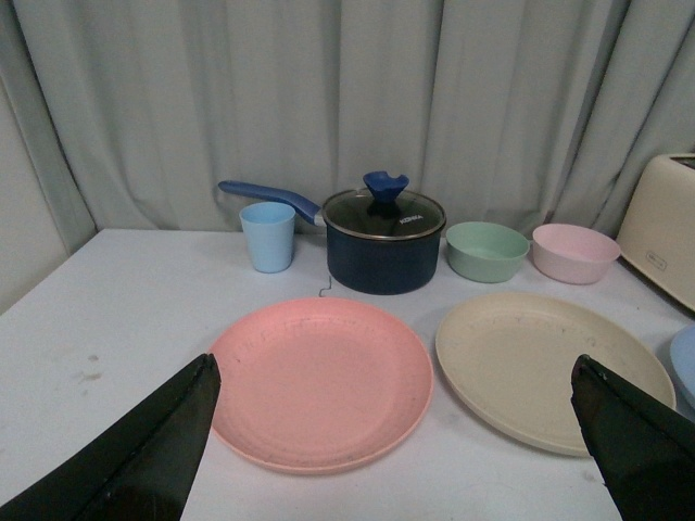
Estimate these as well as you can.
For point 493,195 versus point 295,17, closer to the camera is point 295,17.
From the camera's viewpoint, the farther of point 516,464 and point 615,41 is point 615,41.
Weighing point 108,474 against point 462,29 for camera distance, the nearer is point 108,474.
